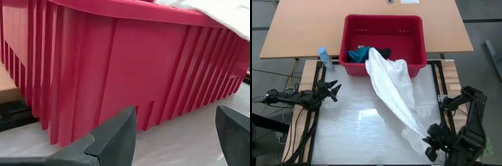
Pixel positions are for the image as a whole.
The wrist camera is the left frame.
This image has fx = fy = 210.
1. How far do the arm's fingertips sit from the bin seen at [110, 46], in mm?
123
